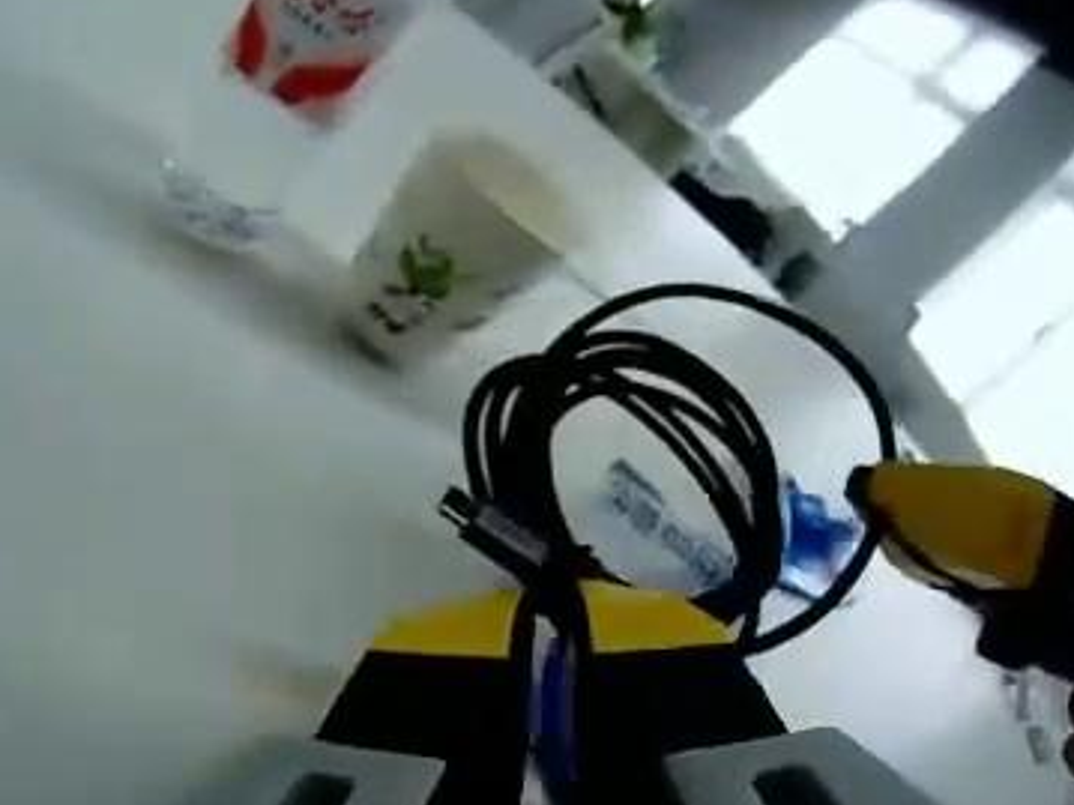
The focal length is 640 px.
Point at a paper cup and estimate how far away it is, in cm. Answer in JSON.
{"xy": [474, 225], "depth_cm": 20.5}
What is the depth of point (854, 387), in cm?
120.4
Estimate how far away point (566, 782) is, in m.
0.153
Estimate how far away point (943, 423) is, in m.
2.191
